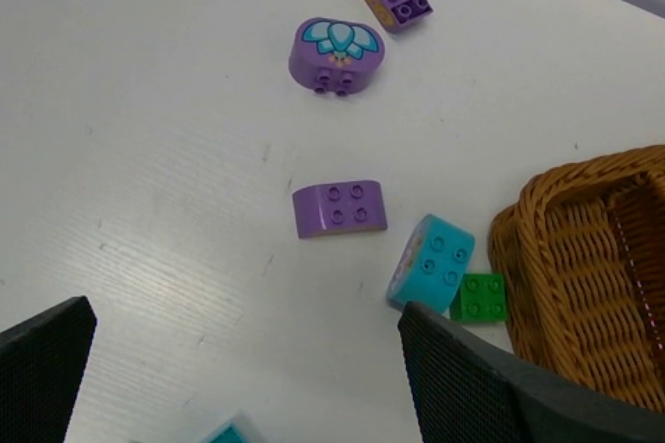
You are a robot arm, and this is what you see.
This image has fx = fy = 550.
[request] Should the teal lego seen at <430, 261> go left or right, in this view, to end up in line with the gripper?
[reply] left
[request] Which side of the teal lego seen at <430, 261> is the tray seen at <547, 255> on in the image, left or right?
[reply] right
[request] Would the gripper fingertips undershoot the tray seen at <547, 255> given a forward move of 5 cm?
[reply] Yes.
